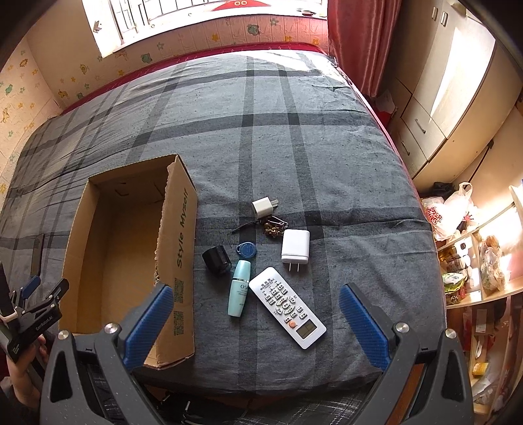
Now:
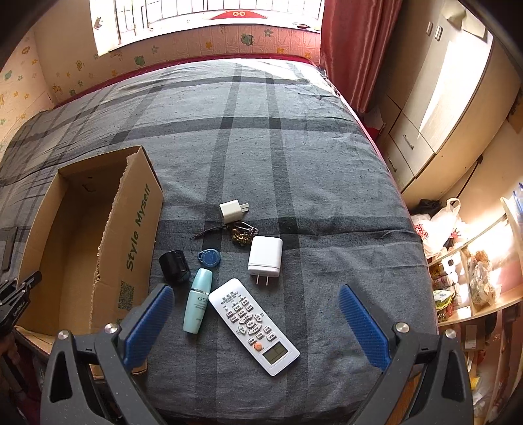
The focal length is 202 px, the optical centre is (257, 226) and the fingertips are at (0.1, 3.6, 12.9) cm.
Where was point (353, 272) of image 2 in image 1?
[369, 258]
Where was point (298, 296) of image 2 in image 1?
[324, 279]
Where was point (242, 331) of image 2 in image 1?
[279, 311]
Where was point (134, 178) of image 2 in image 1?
[176, 184]
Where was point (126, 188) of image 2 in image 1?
[171, 196]
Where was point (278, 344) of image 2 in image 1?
[308, 322]
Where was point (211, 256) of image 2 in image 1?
[248, 248]
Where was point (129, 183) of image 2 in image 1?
[172, 191]
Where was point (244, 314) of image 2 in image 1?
[280, 297]
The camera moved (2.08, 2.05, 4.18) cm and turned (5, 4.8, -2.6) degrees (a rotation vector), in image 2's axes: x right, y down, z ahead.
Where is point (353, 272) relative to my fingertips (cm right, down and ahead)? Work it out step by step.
In image 1: (369, 258)
Lens distortion: too large to triangulate
Depth by eye: about 26.0 cm
Right of the camera: about 13.6 cm
Down from the camera: about 6.6 cm
From the fingertips = (right, down, depth) - fingertips = (13.6, 6.6, 26.0) - (0.1, 3.6, 12.9) = (13.5, 3.0, 13.1) cm
Between the fingers? no
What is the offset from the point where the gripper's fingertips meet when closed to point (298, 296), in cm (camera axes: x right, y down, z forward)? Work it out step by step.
In image 1: (324, 279)
Lens distortion: small
Without the rotation = (324, 279) rotated by (-5, -4.8, 2.6) degrees = (304, 299)
Parallax in x = 304 - 298 = 6 px, too small to triangulate
Depth by eye: about 25.3 cm
Right of the camera: about 5.4 cm
Down from the camera: about 9.2 cm
From the fingertips = (right, down, depth) - fingertips = (5.4, 9.2, 25.3) - (0.1, 3.6, 12.9) = (5.3, 5.6, 12.4) cm
Between the fingers? no
